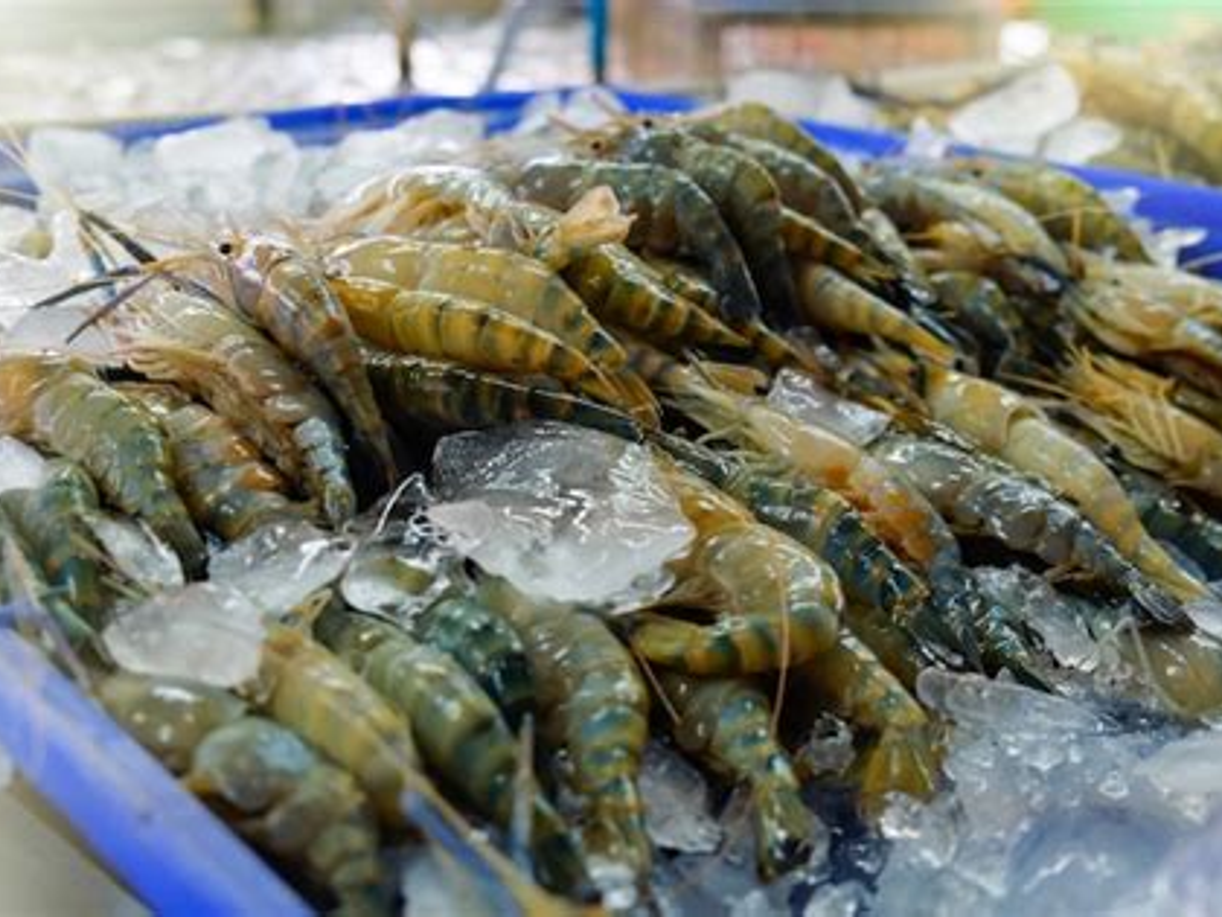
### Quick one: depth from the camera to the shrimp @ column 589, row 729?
58.7 centimeters

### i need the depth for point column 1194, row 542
82.1 centimeters

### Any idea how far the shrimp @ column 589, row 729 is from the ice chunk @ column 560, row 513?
8.5 centimeters

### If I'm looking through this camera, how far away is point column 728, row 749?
60.2 centimeters

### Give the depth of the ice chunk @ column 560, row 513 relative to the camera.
65.0 centimeters

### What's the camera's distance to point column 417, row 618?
61.3 centimeters

